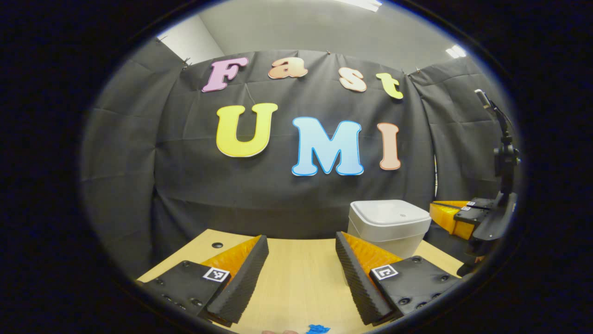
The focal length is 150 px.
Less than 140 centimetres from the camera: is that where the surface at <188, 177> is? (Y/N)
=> Y.
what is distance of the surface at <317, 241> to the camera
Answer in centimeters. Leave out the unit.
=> 69.3
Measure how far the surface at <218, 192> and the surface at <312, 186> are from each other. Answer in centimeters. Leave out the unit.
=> 49.1
